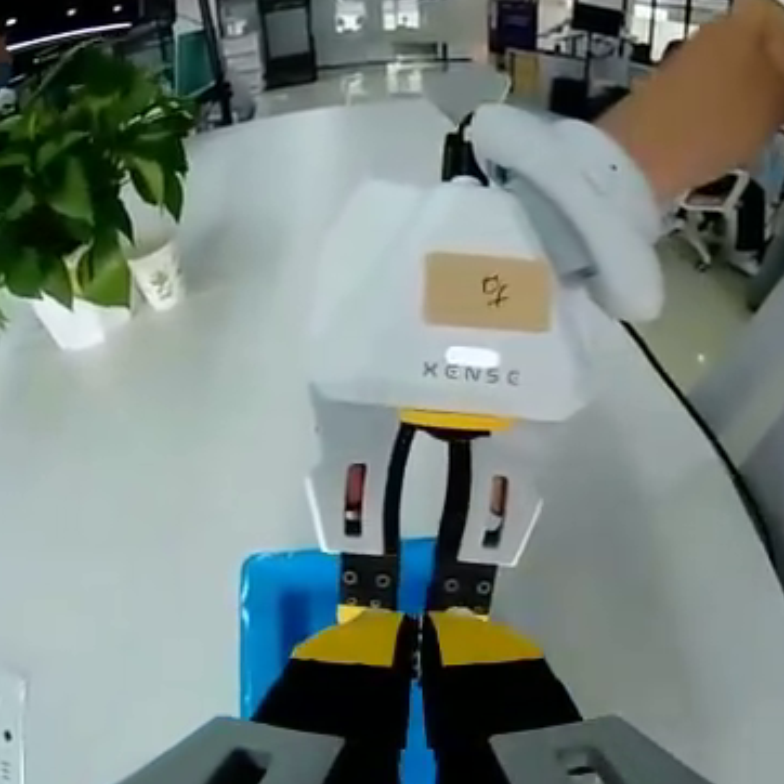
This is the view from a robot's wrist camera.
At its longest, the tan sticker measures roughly 2.5 cm.
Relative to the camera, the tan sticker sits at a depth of 8.5 cm.
